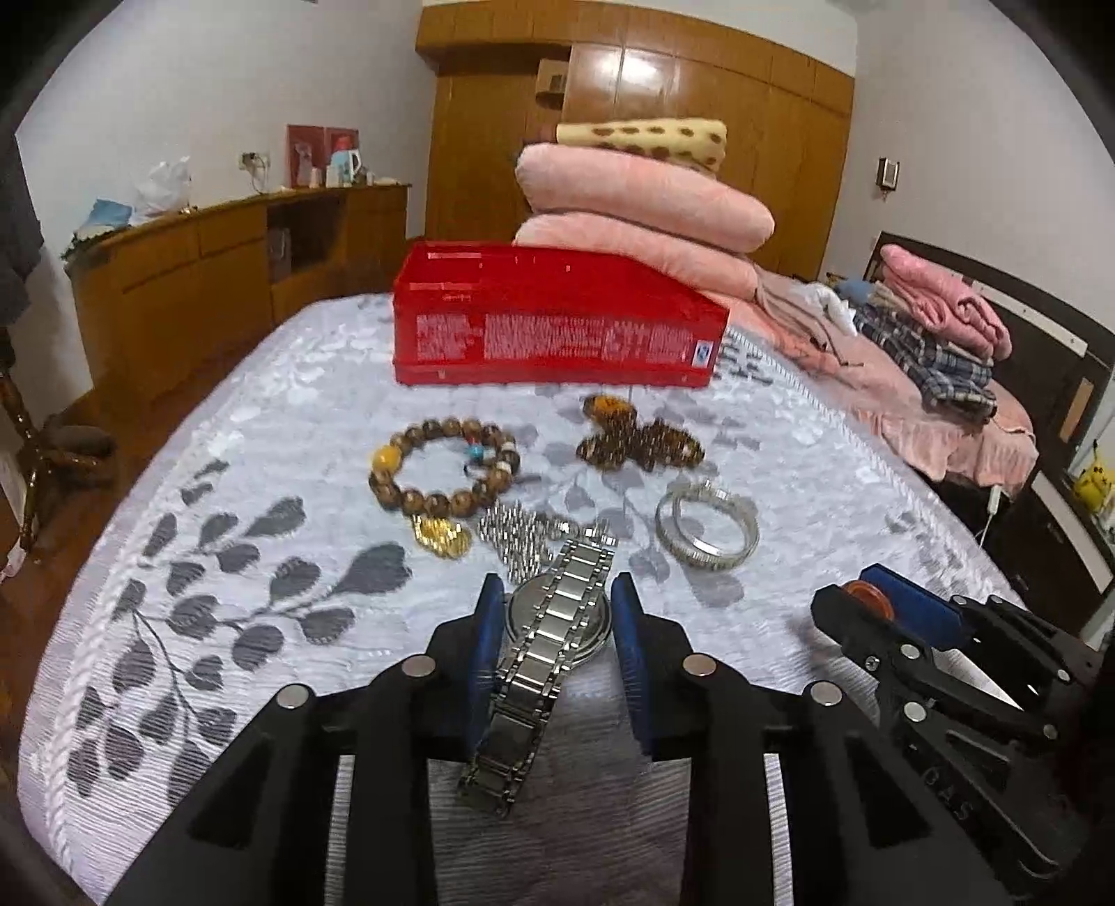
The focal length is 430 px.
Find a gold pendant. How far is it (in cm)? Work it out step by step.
Location: (443, 536)
Endpoints: (413, 531), (471, 543)
Apparent size = √((471 - 413)² + (543 - 531)²) = 59 px
Actual size ≈ 2.4 cm
Depth = focal length · actual size / apparent size = 430 · 2.4 / 59 = 17.5 cm
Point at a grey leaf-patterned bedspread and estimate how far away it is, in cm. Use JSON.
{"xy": [249, 567], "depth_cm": 13.8}
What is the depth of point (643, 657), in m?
0.080
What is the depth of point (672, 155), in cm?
82.8
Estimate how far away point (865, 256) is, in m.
2.152
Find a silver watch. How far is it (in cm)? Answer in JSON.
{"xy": [536, 665], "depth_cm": 10.3}
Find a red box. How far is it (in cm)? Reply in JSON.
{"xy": [481, 313], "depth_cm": 25.3}
